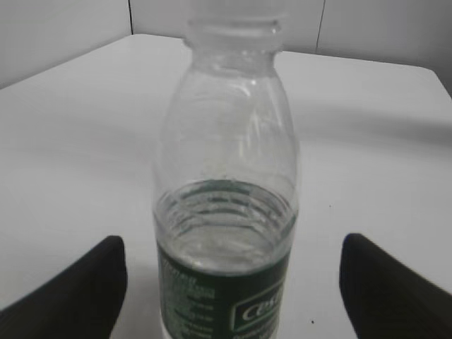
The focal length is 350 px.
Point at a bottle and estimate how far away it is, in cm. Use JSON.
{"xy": [231, 289], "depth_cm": 12.9}
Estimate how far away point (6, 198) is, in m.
0.287
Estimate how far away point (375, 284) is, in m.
0.095
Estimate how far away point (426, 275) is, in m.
0.234
